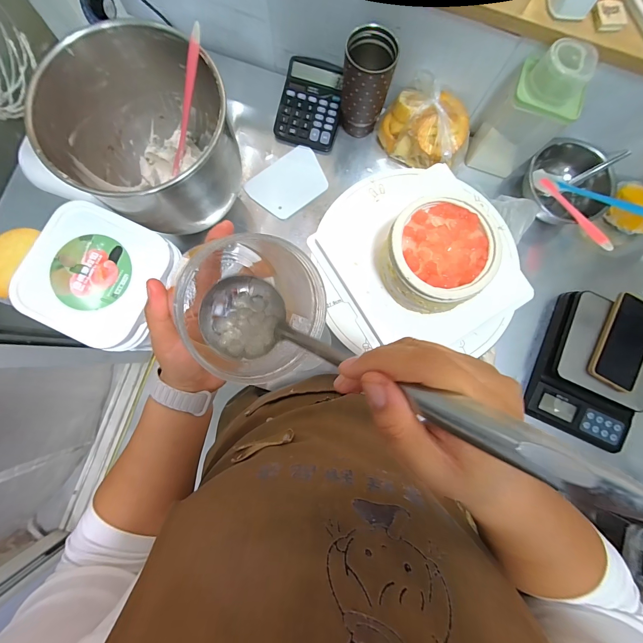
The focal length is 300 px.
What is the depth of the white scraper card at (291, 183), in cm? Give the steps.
Opposite edges: (253, 200), (316, 156)
Real size: about 14.8 cm
Size in the image = sqrt((316 - 253)^2 + (200 - 156)^2) = 77 px
Depth = focal length * real size / size in the image = 300 * 14.8 / 77 = 57.7 cm
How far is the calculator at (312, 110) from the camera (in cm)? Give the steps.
Opposite edges: (322, 60), (301, 145)
Real size: about 16.9 cm
Size in the image = sqrt((322 - 301)^2 + (145 - 60)^2) = 88 px
Depth = focal length * real size / size in the image = 300 * 16.9 / 88 = 57.6 cm
